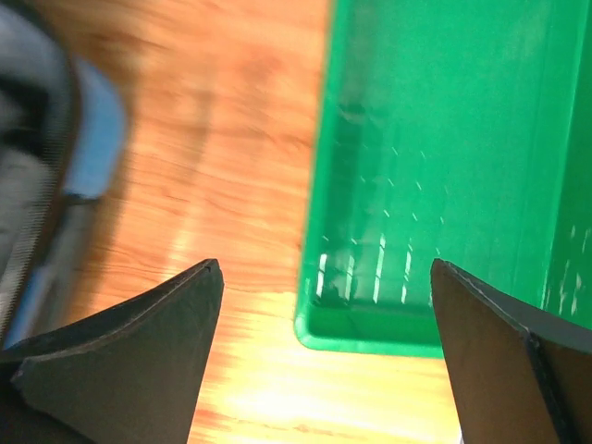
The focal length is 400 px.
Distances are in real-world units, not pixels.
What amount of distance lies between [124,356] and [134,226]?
0.920 feet

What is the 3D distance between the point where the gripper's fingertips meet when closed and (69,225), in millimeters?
173

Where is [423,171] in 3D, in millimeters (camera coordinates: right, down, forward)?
(114, -45, 347)

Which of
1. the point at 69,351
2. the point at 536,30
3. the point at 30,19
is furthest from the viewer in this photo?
the point at 536,30

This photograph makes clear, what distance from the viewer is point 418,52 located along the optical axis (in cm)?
34.1

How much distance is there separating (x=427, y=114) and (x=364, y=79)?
0.064 m

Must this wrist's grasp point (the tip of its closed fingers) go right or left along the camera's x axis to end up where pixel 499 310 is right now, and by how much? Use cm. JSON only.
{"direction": "right", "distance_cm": 4.1}

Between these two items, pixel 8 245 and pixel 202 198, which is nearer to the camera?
pixel 8 245

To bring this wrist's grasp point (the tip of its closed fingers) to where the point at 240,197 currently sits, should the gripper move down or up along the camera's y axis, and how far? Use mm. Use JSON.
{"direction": "up", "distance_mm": 38}

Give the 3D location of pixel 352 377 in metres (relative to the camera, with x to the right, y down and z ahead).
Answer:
(0.052, 0.142, 0.358)

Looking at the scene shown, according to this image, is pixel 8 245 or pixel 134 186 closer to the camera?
pixel 8 245

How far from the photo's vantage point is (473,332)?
10.3 cm

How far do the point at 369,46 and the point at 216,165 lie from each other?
0.549 feet

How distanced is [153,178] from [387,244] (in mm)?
209

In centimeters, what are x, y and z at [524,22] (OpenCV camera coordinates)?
(20.8, -18.1, 34.0)

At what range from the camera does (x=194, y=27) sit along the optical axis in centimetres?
33.3

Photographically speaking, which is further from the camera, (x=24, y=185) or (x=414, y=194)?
(x=414, y=194)

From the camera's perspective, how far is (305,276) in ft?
0.957

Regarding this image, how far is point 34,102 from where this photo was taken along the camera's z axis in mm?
247

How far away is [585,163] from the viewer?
322 mm

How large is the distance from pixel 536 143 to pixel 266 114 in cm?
24.7

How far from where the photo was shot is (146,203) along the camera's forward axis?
0.342 m

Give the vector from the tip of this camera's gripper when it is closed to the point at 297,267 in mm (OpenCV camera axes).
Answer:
(-4, 23, 201)

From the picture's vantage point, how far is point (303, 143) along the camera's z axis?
13.50 inches

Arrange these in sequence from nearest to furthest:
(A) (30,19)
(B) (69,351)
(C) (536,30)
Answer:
(B) (69,351)
(A) (30,19)
(C) (536,30)

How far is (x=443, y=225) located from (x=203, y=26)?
0.268 meters

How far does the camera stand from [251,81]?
0.338 meters
